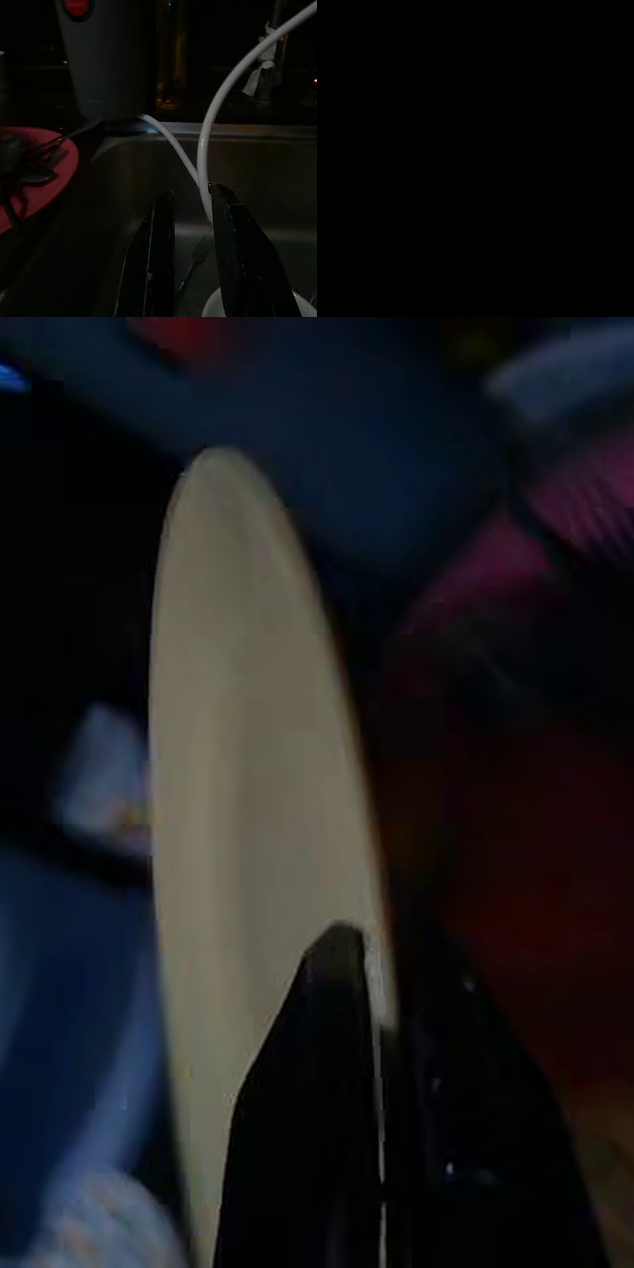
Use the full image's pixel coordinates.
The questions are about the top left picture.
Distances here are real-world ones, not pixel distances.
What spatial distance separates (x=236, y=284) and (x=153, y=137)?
0.321 metres

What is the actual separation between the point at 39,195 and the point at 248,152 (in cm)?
26.6

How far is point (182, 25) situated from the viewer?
14.47 inches

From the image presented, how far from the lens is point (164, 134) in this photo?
0.365m

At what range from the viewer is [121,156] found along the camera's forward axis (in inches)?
14.83

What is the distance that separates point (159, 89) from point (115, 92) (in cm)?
7.4

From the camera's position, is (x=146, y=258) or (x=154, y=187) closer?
(x=146, y=258)

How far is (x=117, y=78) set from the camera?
355 mm

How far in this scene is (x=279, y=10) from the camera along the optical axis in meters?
0.346

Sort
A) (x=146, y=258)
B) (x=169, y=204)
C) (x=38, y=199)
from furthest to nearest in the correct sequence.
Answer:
(x=38, y=199) > (x=169, y=204) > (x=146, y=258)

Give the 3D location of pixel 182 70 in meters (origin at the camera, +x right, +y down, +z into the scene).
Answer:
(0.037, -0.134, 0.399)

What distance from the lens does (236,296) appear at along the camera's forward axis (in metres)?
0.067

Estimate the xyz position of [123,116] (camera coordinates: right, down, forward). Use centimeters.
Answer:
(-5.1, -6.2, 38.1)

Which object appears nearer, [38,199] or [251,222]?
[251,222]

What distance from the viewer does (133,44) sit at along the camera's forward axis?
345mm

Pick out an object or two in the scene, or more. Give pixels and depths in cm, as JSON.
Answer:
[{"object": "white hose", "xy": [217, 100], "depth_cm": 27.6}]

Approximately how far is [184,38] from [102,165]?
0.712 feet

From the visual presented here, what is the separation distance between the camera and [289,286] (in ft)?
0.202
